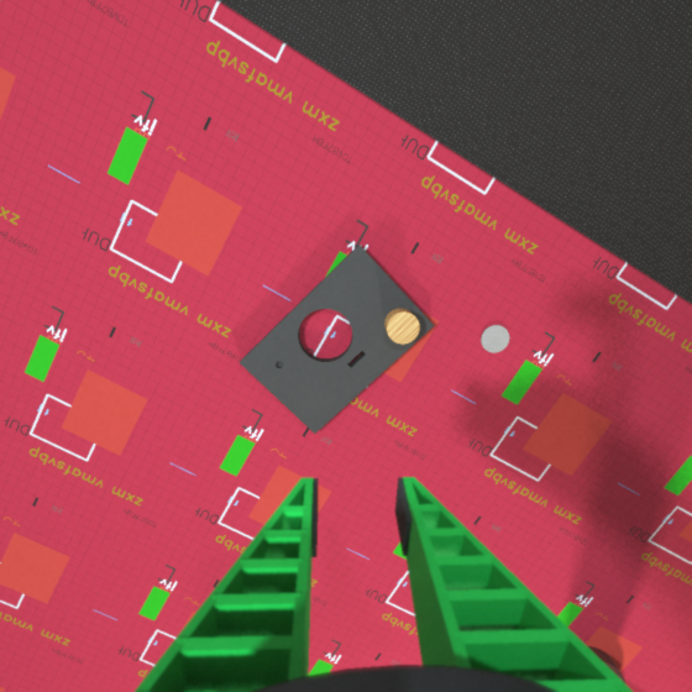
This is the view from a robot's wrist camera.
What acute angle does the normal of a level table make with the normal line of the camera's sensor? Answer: 14°
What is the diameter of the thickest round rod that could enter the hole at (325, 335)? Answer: 0.048 metres
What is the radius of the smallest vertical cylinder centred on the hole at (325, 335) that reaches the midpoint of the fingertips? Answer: 0.019 metres
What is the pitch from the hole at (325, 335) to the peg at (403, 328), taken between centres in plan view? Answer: 0.066 metres
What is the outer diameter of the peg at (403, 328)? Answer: 0.027 metres
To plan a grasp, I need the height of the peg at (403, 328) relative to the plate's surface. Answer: 0.020 metres
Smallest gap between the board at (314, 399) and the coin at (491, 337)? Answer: 0.047 metres
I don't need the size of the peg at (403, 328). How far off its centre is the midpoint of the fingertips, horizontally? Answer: 0.047 metres
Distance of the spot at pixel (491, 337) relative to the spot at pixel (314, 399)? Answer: 0.170 metres
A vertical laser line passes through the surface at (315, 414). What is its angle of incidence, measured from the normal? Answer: 0°
